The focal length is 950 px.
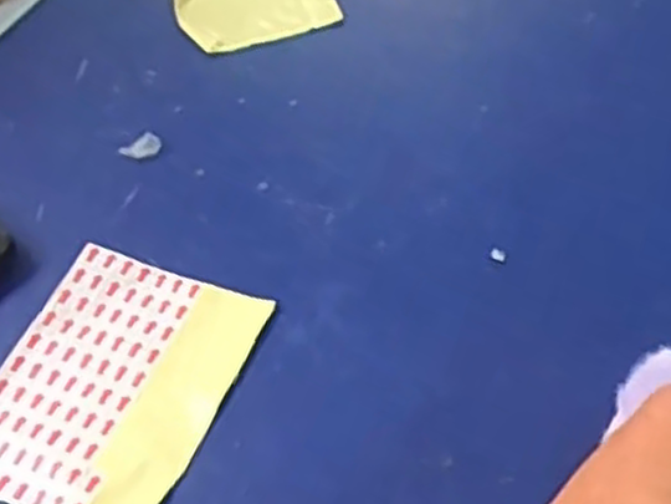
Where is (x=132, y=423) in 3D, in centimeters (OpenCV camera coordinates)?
(-8.5, 7.2, 40.7)

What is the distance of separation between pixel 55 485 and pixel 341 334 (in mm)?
131

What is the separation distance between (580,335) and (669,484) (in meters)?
0.159

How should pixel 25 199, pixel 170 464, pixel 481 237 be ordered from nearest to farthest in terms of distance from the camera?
pixel 170 464 → pixel 481 237 → pixel 25 199

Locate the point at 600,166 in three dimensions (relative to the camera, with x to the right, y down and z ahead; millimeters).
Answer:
(129, -42, 455)

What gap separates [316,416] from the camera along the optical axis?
395mm

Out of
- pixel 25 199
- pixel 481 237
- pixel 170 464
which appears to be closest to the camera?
pixel 170 464

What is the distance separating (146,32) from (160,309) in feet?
0.615

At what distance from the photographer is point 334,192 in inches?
18.62

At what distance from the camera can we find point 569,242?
42.9 cm

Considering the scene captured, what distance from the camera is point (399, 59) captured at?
20.55 inches

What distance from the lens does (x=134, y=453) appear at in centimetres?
39.6

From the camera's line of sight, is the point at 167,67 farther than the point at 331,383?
Yes

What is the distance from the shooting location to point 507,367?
0.398 metres

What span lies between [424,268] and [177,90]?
0.189 meters

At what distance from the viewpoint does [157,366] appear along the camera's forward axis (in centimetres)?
42.5

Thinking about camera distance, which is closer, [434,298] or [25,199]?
[434,298]

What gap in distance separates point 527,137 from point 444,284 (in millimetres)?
97

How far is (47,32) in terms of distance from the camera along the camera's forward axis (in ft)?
1.851

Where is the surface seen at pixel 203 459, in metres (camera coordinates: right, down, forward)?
(-0.053, 0.083, 0.389)

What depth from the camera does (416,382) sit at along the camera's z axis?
1.317ft

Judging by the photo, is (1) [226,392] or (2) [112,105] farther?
(2) [112,105]

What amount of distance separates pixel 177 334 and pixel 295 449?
8.5cm
